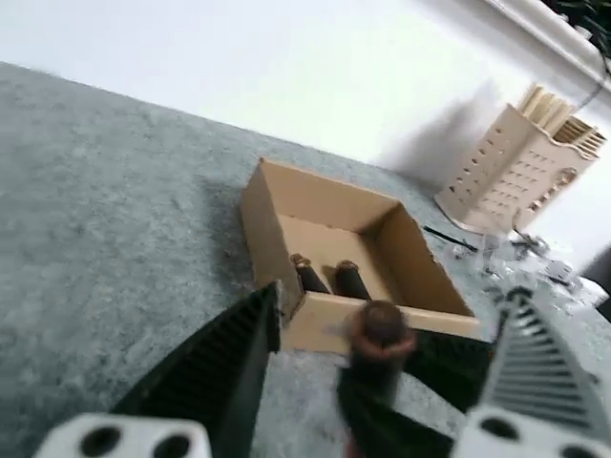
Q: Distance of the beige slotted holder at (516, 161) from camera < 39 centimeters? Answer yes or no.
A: No.
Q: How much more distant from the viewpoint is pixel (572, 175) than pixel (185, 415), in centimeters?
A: 52.7
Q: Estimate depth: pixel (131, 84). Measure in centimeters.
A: 41.8
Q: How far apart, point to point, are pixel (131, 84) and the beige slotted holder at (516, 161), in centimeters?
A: 46.0
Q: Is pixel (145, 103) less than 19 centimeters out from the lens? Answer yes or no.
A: No.
